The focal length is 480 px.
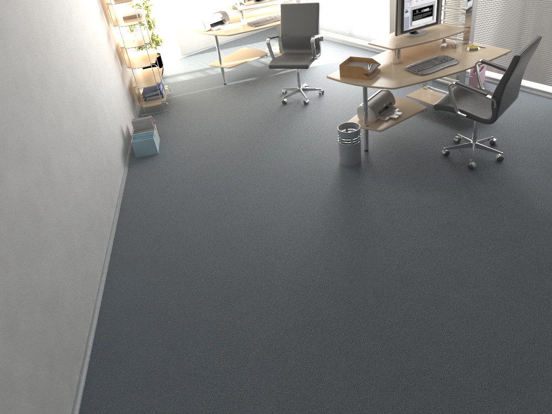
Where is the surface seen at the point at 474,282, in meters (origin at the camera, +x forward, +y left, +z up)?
(3.20, -1.33, -0.50)

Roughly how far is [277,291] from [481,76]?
3826mm

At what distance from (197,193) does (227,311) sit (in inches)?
61.7

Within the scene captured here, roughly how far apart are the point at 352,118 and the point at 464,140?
42.4 inches

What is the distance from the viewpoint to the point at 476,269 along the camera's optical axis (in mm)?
3286

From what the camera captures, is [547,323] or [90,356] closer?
[547,323]

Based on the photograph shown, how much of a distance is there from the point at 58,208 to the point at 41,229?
1.09ft

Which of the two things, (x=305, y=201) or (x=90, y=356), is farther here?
(x=305, y=201)

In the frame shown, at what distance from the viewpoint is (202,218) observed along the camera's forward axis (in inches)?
165

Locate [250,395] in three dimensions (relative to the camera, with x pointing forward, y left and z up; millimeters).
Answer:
(2730, 146, -1076)

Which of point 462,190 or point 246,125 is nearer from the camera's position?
point 462,190

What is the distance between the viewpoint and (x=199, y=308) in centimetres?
332

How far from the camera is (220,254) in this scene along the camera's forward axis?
3767 millimetres

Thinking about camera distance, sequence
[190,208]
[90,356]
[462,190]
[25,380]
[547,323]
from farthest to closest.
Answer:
1. [190,208]
2. [462,190]
3. [90,356]
4. [547,323]
5. [25,380]

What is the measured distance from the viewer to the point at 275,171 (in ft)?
15.3

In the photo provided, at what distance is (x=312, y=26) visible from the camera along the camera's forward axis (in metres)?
5.67

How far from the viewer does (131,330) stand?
3240mm

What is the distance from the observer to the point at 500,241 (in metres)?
3.48

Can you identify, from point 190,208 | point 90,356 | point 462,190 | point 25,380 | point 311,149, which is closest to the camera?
point 25,380

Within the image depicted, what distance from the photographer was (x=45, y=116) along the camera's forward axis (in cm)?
321

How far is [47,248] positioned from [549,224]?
347 cm

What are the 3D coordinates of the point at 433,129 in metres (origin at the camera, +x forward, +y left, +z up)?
(4.94, -1.63, 0.80)

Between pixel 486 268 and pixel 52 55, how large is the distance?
3.50 meters
